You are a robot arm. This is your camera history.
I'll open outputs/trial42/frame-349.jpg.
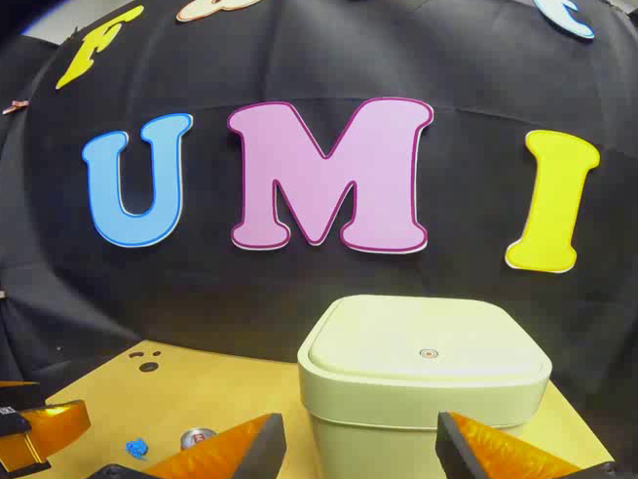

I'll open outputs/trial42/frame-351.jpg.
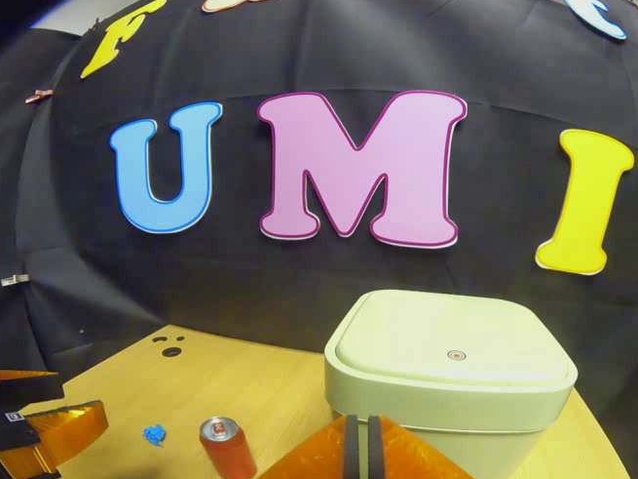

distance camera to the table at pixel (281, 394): 52.3 cm
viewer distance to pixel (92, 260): 78.3 cm
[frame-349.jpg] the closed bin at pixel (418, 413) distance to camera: 16.2 cm
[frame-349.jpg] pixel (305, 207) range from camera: 53.5 cm
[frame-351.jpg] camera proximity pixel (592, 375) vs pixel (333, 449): pixel (333, 449)
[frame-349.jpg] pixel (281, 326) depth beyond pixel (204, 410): 13.7 cm
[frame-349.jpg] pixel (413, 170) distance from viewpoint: 48.2 cm
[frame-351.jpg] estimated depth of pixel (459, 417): 15.8 cm
